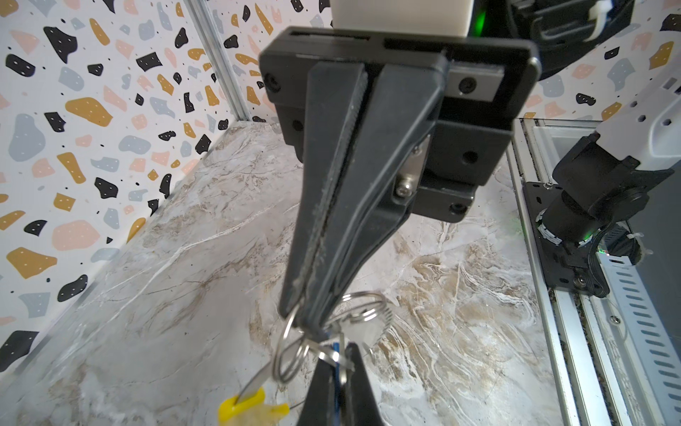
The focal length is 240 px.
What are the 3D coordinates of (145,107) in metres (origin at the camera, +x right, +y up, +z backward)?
(-0.404, 0.234, -0.506)

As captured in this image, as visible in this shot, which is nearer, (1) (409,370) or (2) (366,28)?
(2) (366,28)

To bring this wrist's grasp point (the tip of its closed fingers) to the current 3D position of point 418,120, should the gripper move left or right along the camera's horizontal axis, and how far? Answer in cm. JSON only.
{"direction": "right", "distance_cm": 2.5}

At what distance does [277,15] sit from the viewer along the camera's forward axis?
0.549 metres

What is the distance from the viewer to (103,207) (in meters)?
0.457

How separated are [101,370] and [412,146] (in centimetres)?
49.9

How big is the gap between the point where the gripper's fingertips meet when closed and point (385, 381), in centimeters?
24.9

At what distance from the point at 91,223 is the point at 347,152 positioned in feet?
1.937

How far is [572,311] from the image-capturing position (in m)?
0.320

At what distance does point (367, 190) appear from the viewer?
0.221 ft

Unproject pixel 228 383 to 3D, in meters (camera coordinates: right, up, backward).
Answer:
(-0.142, -0.195, -0.314)

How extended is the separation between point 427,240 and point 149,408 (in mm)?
456

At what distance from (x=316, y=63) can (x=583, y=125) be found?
28.95 inches

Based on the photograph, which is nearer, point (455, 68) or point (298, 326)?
point (298, 326)

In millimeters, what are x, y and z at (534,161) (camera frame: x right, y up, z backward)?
(413, 123, -493)

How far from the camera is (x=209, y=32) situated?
1.967 ft

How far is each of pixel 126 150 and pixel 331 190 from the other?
60.4 centimetres

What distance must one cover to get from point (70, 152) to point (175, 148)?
195mm

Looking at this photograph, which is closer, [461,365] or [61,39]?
[461,365]

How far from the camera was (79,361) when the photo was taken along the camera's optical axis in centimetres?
35.1

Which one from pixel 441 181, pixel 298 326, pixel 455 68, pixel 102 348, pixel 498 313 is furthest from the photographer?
pixel 102 348

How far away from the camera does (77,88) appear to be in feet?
1.315

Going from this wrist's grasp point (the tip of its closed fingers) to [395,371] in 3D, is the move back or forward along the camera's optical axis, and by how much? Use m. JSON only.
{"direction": "forward", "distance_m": 0.208}

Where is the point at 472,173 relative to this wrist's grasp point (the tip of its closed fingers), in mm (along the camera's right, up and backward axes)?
(60, 72, -9)

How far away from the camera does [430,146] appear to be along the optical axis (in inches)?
4.02

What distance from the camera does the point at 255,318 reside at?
0.360 meters

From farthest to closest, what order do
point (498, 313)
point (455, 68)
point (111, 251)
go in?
point (111, 251), point (498, 313), point (455, 68)
